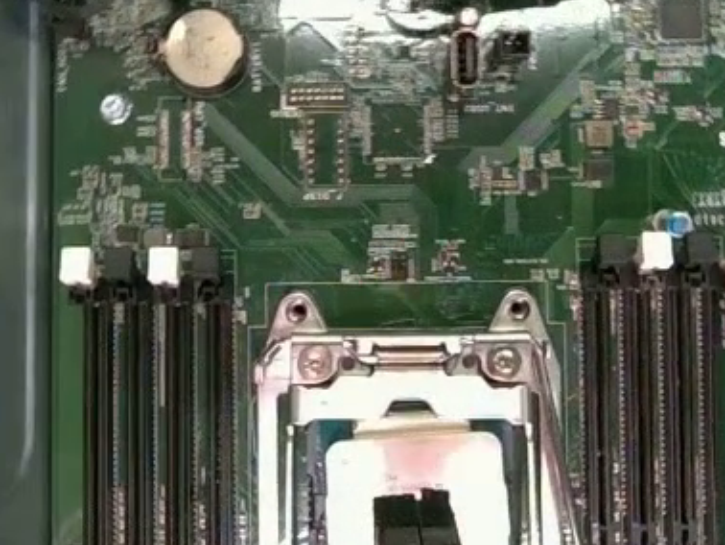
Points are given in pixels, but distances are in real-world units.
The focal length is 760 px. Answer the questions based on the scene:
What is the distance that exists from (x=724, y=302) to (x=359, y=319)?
89 mm

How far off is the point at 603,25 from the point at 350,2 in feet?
0.215

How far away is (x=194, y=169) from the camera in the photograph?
0.635 ft

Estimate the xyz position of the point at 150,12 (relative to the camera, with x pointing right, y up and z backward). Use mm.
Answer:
(-55, 67, -193)

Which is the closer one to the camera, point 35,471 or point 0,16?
point 0,16

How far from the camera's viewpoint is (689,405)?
191 millimetres

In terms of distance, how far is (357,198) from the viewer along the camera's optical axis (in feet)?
0.635

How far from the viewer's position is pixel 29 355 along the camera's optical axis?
0.187m

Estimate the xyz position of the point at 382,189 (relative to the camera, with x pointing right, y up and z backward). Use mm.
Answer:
(5, 21, -193)

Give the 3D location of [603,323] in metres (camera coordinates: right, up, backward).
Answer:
(0.060, -0.013, -0.191)

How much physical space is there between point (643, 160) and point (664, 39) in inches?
1.26

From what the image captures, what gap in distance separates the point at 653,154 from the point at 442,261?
6.1cm

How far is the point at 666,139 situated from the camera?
0.630ft

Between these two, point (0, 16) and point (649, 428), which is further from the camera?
point (649, 428)

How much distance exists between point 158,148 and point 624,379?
0.430ft

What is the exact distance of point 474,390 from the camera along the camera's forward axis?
0.188 m

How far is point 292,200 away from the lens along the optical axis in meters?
0.194

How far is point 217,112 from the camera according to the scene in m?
0.193

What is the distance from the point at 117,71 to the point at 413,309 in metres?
0.097

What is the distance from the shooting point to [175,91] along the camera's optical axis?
19.3cm
